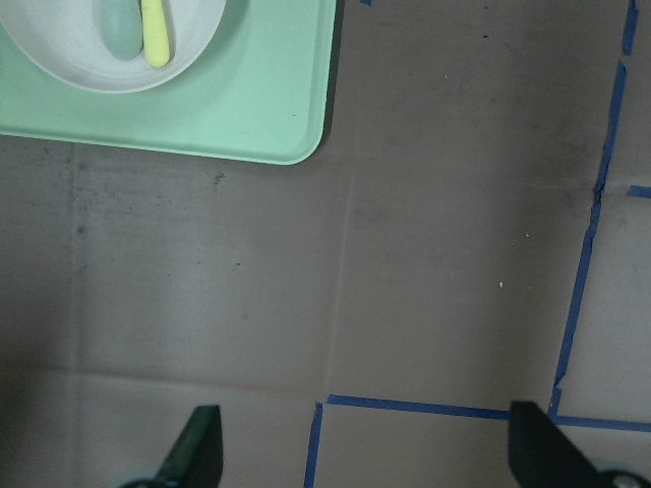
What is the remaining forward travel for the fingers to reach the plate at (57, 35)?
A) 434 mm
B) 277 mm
B)
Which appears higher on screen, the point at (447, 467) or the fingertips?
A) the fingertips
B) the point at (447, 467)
A)
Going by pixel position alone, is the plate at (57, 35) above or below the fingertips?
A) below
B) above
B)
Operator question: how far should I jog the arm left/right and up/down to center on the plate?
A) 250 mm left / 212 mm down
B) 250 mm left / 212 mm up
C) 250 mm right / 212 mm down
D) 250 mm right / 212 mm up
B)
